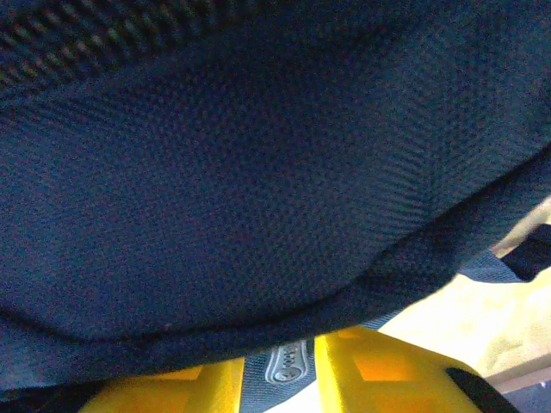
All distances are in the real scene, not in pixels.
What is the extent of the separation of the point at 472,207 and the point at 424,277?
0.015 meters

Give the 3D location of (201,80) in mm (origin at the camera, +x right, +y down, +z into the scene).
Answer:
(-11, -18, 49)

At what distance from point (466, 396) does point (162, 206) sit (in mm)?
60

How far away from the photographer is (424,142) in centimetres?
5.7

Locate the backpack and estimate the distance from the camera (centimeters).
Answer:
(259, 172), 5.3 centimeters

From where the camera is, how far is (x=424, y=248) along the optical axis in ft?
0.204

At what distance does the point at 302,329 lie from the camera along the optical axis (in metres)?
0.060

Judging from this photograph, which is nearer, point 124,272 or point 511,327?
point 124,272

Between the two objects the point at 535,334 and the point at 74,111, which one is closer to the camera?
the point at 74,111

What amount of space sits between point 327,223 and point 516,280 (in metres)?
0.194

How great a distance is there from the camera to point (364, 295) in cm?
6.1

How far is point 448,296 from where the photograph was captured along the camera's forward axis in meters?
0.206

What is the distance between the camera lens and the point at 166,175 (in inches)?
2.08

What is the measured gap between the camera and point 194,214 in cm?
5.5

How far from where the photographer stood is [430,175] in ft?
0.194

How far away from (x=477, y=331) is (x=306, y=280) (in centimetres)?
20.1

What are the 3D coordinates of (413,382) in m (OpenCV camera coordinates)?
(0.025, 0.032, 0.061)
